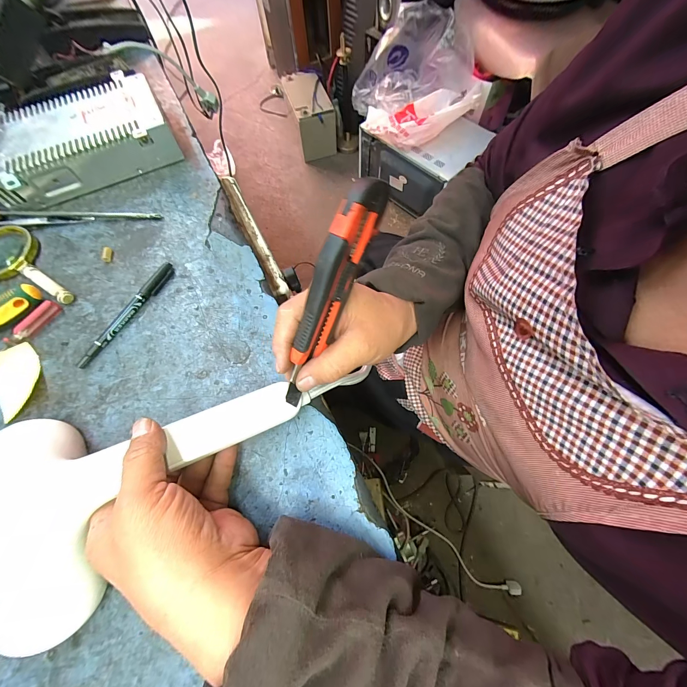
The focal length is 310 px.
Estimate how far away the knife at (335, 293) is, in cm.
22.7
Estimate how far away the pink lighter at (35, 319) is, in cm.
31.7
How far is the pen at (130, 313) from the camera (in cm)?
32.4
